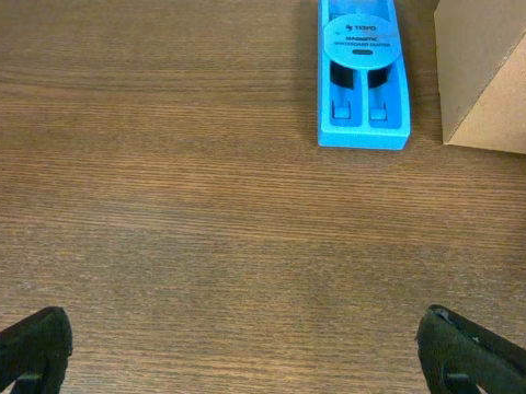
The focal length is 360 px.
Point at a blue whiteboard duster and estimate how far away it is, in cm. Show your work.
Location: (363, 82)
Edge pixels: (319, 74), (406, 74)
Apparent size = 406 - 319 = 87 px
Physical size ≈ 5.5 cm
Depth = focal length · physical size / apparent size = 360 · 5.5 / 87 = 22.8 cm
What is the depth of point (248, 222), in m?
0.207
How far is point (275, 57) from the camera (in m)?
0.271
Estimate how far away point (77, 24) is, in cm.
30.3
